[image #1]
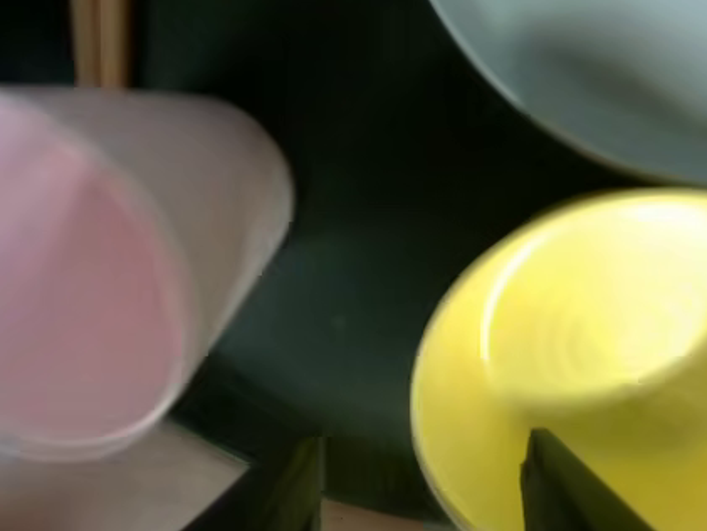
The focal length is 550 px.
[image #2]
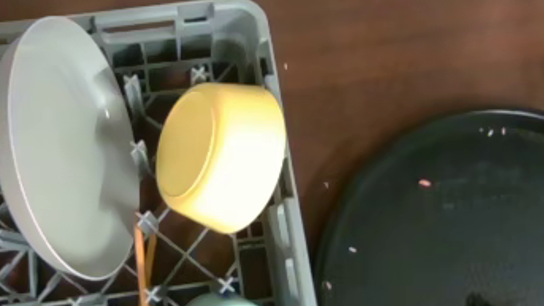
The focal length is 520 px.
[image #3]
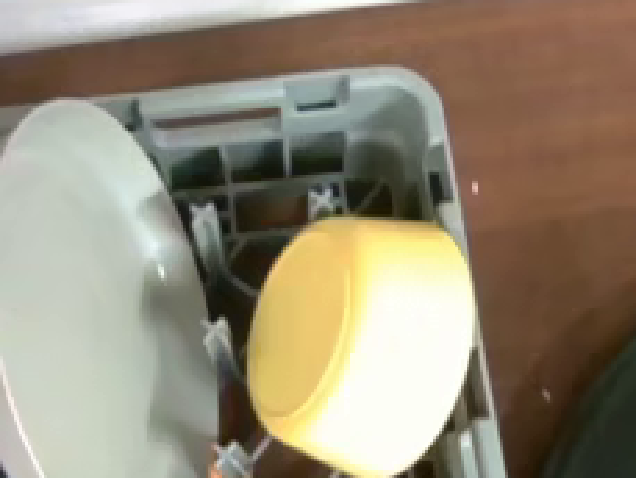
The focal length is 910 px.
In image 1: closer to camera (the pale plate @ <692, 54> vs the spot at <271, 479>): The spot at <271, 479>.
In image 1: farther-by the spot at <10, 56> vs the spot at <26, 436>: 74 mm.
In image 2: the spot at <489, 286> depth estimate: 481 mm.
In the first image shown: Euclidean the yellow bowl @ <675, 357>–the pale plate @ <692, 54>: 91 mm.
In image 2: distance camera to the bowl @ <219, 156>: 346 mm.
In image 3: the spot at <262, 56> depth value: 541 mm.
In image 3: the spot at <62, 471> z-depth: 336 mm.
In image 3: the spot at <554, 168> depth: 514 mm.
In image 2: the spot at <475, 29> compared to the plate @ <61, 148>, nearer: The plate @ <61, 148>.
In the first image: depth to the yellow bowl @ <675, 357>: 162 mm.
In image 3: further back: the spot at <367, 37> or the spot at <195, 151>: The spot at <367, 37>.
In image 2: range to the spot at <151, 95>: 472 mm.
